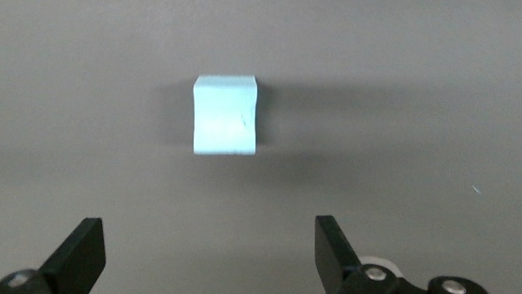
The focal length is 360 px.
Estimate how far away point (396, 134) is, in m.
0.388
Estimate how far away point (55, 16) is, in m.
0.366
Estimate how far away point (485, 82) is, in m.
0.375
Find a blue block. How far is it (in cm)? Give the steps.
Location: (224, 98)
Opposite edges: (195, 115), (254, 115)
Size in pixels = 254 - 195 = 59 px
Actual size: about 5.4 cm
Depth = focal length * actual size / size in pixels = 360 * 5.4 / 59 = 32.9 cm
